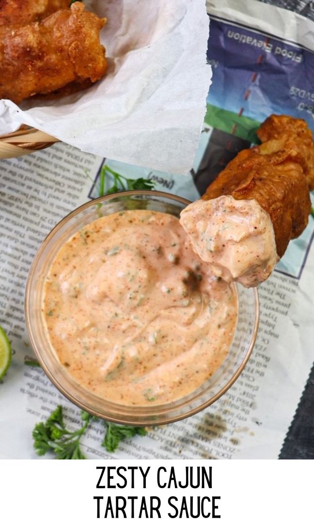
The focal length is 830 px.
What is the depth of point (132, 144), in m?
0.343
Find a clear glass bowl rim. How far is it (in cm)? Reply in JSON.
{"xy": [156, 407], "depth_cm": 37.7}
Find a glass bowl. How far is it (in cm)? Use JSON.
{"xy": [60, 372], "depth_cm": 37.5}
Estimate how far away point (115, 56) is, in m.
0.373
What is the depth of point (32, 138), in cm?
35.0
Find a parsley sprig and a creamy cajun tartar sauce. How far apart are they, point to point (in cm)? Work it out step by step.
Parsley sprig: pixel (72, 439), depth ≈ 39.9 cm
Creamy cajun tartar sauce: pixel (136, 309), depth ≈ 36.2 cm
Gap across the image ≈ 7.2 cm
Depth gap = 39.9 - 36.2 = 3.7 cm
Straight-line distance = sqrt(gap across the image^2 + depth gap^2) = sqrt(7.2^2 + 3.7^2) = 8.1 cm
